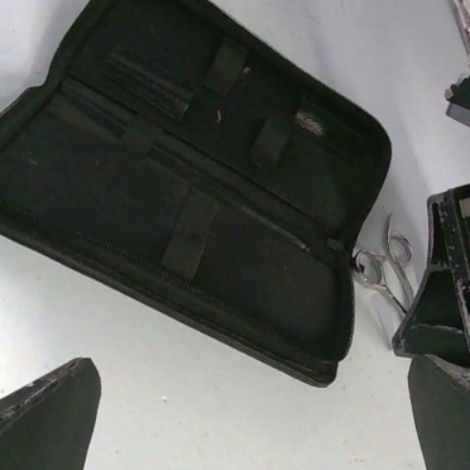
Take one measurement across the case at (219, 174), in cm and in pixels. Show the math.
True size ≈ 21.3 cm
Edges: (40, 87), (353, 239)
Apparent size = √((353 - 40)² + (239 - 87)²) = 348 px
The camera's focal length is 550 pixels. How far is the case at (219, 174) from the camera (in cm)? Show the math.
Depth = focal length × true size / apparent size = 550 × 21.3 / 348 = 33.7 cm
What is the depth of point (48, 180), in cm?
27.5
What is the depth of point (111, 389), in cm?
28.5
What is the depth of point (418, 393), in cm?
14.3
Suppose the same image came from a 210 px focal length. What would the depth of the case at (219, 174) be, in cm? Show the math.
Depth = focal length × true size / apparent size = 210 × 21.3 / 348 = 12.9 cm
